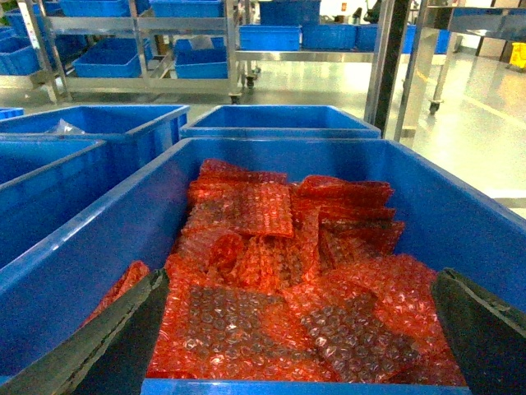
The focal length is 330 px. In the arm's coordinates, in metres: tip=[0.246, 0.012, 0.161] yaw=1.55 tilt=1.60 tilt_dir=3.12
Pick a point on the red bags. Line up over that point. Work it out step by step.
Red bags: pixel (270, 272)
Going straight down, the gripper lands: below the picture
Offset right in the picture ≈ -0.011 m
Offset up in the picture ≈ 0.182 m
Picture right, in the arm's axes = (cos(yaw), sin(yaw)) = (cos(1.55), sin(1.55)) = (0.021, 1.000)
Picture up, in the arm's axes = (-sin(yaw), cos(yaw)) = (-1.000, 0.021)
Move = offset right * picture right + offset up * picture up = -0.011 * (0.021, 1.000) + 0.182 * (-1.000, 0.021) = (-0.182, -0.007) m
New position = tip + move = (0.246, 0.012) + (-0.182, -0.007) = (0.064, 0.005) m
Distance to move = sqrt((-0.182)^2 + (-0.007)^2) = 0.182 m
Lined up before the move (within 0.02 m)? 0.182 >= 0.02, so no
